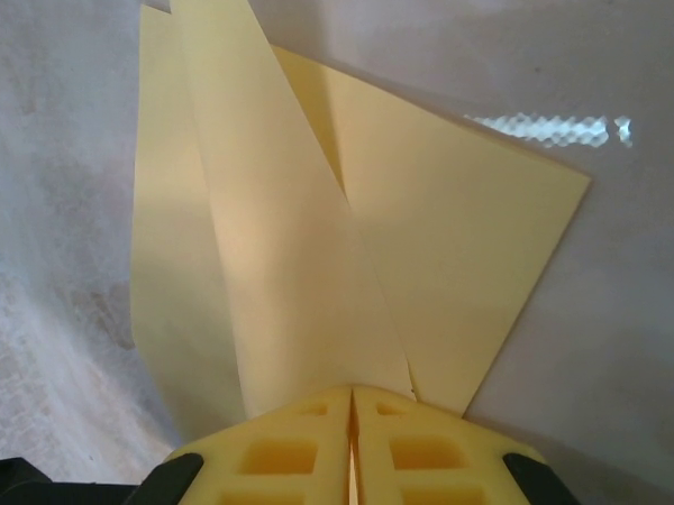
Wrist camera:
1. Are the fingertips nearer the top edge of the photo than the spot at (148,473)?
yes
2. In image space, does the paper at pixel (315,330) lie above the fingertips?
yes
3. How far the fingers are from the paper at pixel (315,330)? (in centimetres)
roughly 1.9 centimetres
